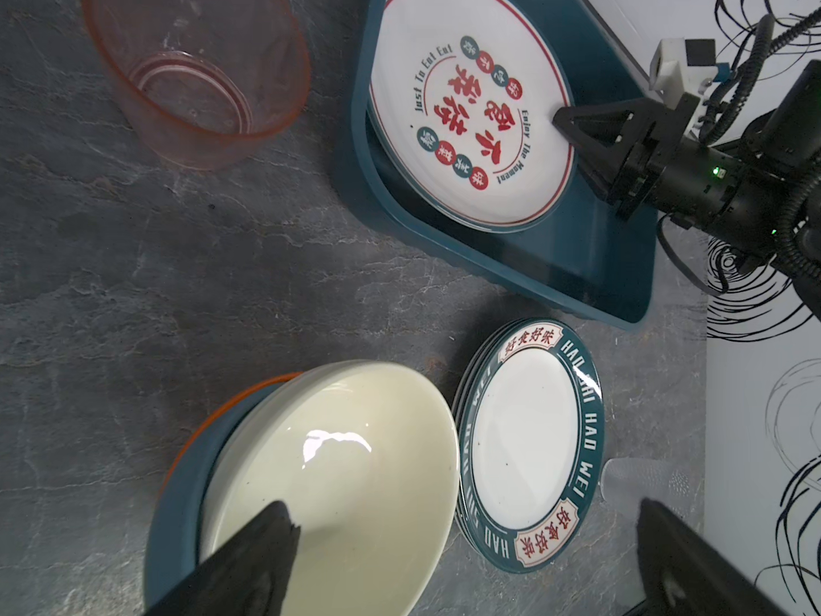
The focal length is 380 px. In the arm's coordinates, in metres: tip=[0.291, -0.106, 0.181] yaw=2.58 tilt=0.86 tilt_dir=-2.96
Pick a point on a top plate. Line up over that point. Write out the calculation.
Top plate: pixel (468, 81)
Spot straight below the gripper: (300, 429)
Gap right in the image ≈ 0.137 m
Gap up in the image ≈ 0.234 m
Image right, in the arm's axes = (cos(yaw), sin(yaw)) = (cos(2.58), sin(2.58)) = (-0.846, 0.533)
Image up, in the arm's axes = (-sin(yaw), cos(yaw)) = (-0.533, -0.846)
Move = gap right × image right + gap up × image up = 0.137 × (-0.846, 0.533) + 0.234 × (-0.533, -0.846) = (-0.241, -0.125) m
Goal = tip + move = (0.291, -0.106) + (-0.241, -0.125) = (0.050, -0.231) m
Length of the move = √((-0.241)² + (-0.125)²) = 0.271 m
Lined up to begin with (within 0.02 m)? 0.271 ≥ 0.02, so no
